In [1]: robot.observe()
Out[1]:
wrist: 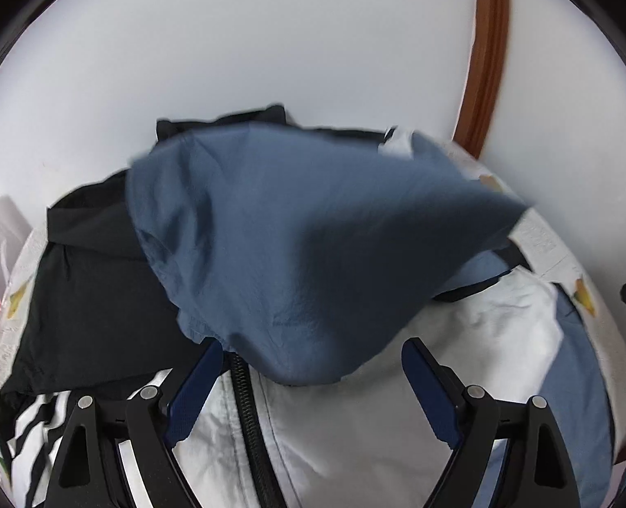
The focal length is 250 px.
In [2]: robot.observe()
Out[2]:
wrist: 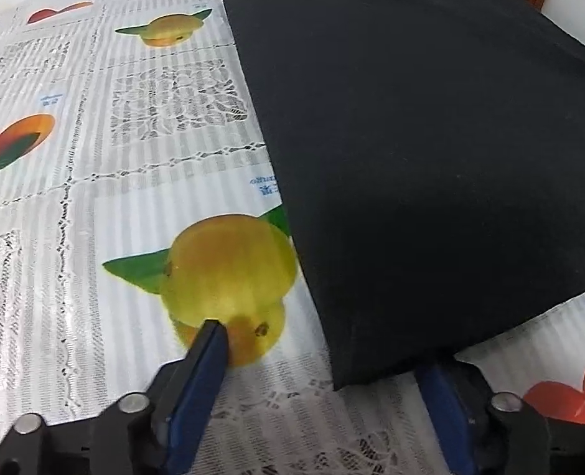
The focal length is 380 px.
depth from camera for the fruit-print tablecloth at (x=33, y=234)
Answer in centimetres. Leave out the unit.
14.6

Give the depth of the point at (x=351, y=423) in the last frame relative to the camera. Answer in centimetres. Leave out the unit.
11.2

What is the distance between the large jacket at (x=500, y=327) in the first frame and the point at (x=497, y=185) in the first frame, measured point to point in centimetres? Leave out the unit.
31.9

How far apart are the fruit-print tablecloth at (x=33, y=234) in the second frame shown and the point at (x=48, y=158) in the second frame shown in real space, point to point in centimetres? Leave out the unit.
5.3

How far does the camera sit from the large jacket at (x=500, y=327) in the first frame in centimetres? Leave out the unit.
15.5

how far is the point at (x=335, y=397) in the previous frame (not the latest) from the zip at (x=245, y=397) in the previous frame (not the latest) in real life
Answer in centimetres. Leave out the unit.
5.3

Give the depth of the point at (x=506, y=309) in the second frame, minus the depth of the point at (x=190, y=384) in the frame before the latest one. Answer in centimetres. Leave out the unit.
3.1

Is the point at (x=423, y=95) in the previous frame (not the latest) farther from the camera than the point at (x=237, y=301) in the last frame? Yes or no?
yes

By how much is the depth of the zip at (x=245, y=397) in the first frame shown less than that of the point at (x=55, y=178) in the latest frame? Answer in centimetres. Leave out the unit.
3.9

